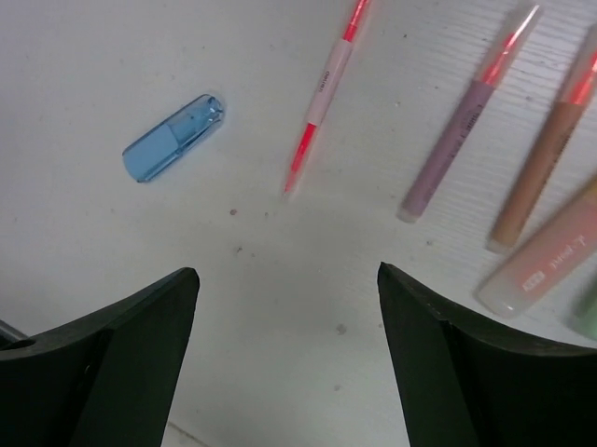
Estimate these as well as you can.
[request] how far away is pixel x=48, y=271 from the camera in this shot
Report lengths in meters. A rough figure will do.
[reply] About 0.32 m
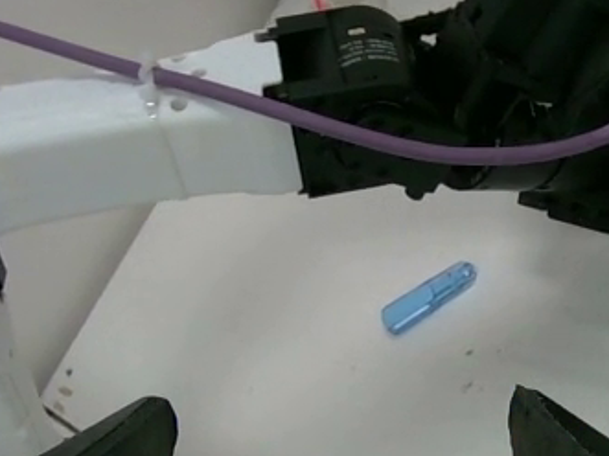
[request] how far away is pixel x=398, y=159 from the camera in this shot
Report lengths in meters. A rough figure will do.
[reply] About 0.33 m
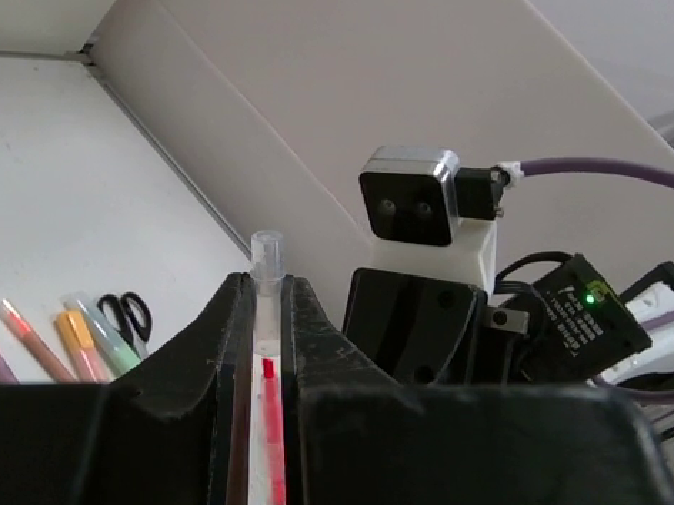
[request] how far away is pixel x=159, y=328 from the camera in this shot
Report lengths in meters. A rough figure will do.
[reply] About 0.63 m
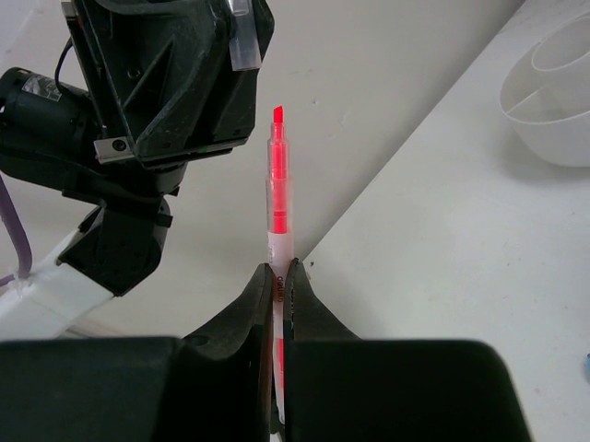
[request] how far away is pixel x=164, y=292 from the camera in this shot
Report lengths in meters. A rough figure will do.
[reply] About 0.69 m
